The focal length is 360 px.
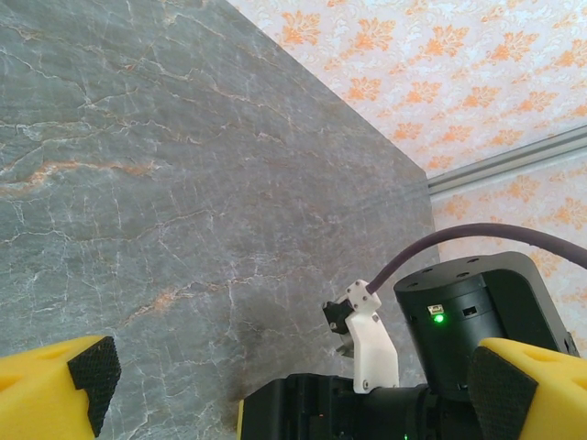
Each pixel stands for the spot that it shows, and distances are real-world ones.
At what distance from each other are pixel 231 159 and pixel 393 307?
0.313 m

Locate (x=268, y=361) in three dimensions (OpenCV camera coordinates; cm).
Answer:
(-1.8, 12.4, 31.6)

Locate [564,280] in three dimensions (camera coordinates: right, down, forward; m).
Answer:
(0.463, 0.100, 0.601)

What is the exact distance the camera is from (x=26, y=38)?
0.236 m

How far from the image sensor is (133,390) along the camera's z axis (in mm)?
228

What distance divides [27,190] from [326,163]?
0.339 meters

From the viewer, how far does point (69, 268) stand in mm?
220

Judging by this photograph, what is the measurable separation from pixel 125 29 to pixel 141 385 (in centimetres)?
27.5

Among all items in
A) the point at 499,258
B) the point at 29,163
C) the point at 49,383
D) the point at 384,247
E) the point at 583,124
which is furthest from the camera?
the point at 583,124

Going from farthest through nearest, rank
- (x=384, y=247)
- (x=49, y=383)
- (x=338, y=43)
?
(x=384, y=247)
(x=338, y=43)
(x=49, y=383)

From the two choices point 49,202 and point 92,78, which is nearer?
point 49,202

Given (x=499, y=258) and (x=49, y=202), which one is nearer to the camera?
(x=499, y=258)

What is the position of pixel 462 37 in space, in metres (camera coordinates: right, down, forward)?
(0.223, -0.236, 0.459)

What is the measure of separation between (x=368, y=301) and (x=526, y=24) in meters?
0.419

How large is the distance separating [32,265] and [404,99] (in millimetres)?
533

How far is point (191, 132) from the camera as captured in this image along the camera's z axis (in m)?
0.319

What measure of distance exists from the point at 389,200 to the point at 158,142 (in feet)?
1.327

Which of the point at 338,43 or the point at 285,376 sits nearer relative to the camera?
the point at 285,376

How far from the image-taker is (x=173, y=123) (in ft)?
1.010

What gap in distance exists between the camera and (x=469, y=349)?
171 mm

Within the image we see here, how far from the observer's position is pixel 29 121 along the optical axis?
0.737 feet

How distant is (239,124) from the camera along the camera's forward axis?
0.370 metres

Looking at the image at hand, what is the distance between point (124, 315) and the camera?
0.776 feet
